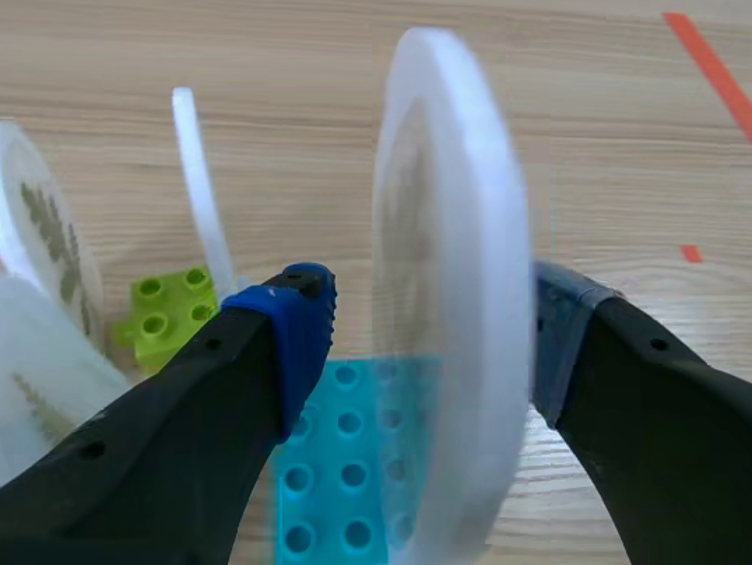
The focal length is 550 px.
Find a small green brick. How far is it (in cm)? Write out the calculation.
Pixel: (174, 302)
Endpoints: (130, 343), (204, 266)
Apparent span = √((204 − 130)² + (343 − 266)²) = 107 px
Real span ≈ 3.4 cm
Distance from the camera = focal length × real span ÷ apparent span = 550 × 3.4 ÷ 107 = 17.5 cm
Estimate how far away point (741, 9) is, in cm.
42.3
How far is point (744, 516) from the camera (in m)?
0.075
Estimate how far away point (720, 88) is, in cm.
34.8
